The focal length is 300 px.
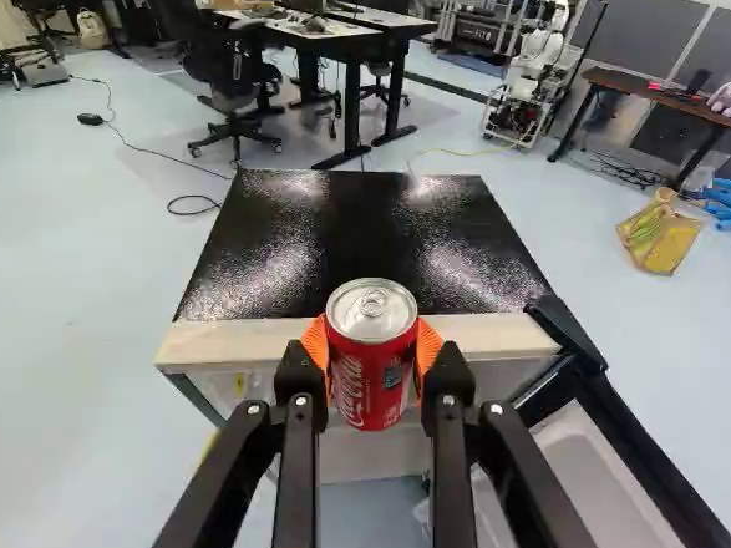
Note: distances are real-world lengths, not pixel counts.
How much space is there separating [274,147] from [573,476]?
246.8cm

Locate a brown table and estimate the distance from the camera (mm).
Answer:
(648, 90), 2027 mm

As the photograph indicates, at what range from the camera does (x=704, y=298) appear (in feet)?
4.988

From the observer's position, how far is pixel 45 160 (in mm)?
2013

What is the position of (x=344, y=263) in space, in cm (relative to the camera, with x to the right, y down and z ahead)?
(-2.8, -1.4, 40.7)

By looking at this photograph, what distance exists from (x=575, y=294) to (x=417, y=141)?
5.983 feet

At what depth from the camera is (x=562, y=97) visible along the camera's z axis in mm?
2583

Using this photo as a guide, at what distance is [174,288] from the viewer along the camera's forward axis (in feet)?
4.426

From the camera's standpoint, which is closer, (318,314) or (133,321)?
(318,314)

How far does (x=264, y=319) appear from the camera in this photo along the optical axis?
337 mm

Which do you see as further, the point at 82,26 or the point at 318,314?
the point at 82,26

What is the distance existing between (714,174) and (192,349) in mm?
3539

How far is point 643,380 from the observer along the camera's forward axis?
3.853 feet

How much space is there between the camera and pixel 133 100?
280.5cm

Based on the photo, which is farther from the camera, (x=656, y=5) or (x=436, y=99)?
(x=436, y=99)

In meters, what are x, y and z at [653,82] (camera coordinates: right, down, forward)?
(2.253, -1.501, 2.215)

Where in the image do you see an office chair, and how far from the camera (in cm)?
(226,80), 174.6 cm

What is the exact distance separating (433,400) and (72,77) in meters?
4.845

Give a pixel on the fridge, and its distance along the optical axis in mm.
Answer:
[249, 339], 318 mm

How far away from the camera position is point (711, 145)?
197.5 centimetres

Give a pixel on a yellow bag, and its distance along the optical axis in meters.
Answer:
(661, 237), 1.543 meters
